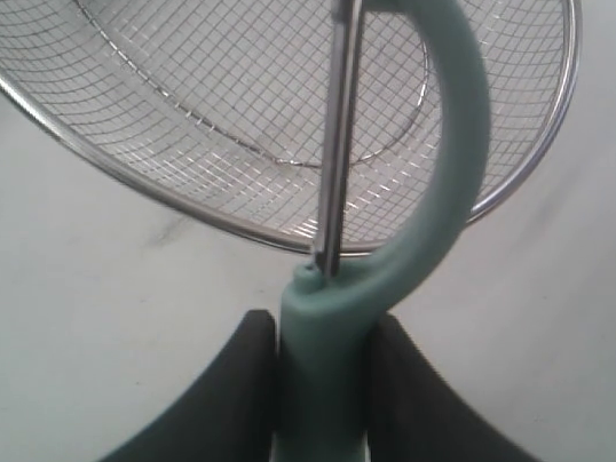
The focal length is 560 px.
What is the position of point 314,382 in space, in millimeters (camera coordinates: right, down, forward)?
(1, 23, 88)

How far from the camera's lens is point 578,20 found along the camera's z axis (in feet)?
0.753

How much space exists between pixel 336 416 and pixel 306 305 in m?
0.022

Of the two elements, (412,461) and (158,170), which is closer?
(412,461)

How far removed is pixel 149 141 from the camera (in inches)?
10.90

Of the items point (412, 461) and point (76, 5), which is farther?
point (76, 5)

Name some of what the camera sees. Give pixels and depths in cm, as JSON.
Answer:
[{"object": "pale teal peeler", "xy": [324, 413], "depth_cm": 9.4}]

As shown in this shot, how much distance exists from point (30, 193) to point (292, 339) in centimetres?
21.8

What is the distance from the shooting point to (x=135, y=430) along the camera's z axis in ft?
0.873

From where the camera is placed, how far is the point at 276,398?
84 mm

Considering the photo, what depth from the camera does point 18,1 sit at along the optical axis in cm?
27.6

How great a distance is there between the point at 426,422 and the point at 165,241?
0.713 feet

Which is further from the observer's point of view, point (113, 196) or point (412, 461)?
point (113, 196)

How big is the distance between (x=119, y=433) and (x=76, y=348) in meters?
0.044

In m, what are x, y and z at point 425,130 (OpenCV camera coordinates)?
(0.059, -0.050, 0.281)

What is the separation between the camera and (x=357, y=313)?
0.362 ft

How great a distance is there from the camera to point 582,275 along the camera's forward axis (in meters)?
0.284

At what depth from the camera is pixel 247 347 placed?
100 mm
